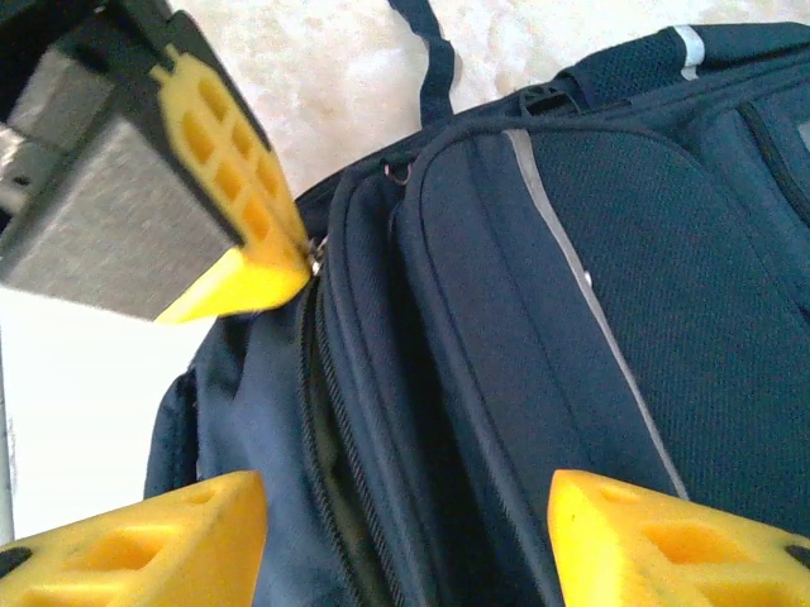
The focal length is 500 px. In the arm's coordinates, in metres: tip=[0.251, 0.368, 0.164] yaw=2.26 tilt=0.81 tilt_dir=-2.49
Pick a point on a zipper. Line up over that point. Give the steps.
Zipper: pixel (772, 157)
Spot straight below the gripper: (405, 497)
Gap right in the picture ≈ 0.175 m
Gap up in the picture ≈ 0.146 m
Picture right, in the arm's axes = (cos(yaw), sin(yaw)) = (cos(2.26), sin(2.26)) = (-0.636, 0.772)
Picture up, in the arm's axes = (-sin(yaw), cos(yaw)) = (-0.772, -0.636)
Move = gap right × picture right + gap up × picture up = 0.175 × (-0.636, 0.772) + 0.146 × (-0.772, -0.636) = (-0.224, 0.042) m
New position = tip + move = (0.251, 0.368) + (-0.224, 0.042) = (0.027, 0.410) m
Length of the move = √((-0.224)² + 0.042²) = 0.228 m
Already lined up (within 0.02 m)? 0.228 ≥ 0.02, so no
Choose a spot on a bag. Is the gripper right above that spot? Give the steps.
Bag: pixel (561, 281)
Spot straight below the gripper: (405, 497)
Gap right in the picture ≈ 0.049 m
Gap up in the picture ≈ 0.062 m
Picture right, in the arm's axes = (cos(yaw), sin(yaw)) = (cos(2.26), sin(2.26)) = (-0.636, 0.772)
Picture up, in the arm's axes = (-sin(yaw), cos(yaw)) = (-0.772, -0.636)
Move = gap right × picture right + gap up × picture up = 0.049 × (-0.636, 0.772) + 0.062 × (-0.772, -0.636) = (-0.079, -0.002) m
New position = tip + move = (0.251, 0.368) + (-0.079, -0.002) = (0.172, 0.366) m
Length of the move = √((-0.079)² + (-0.002)²) = 0.079 m
Lined up (within 0.02 m)? 0.079 ≥ 0.02, so no
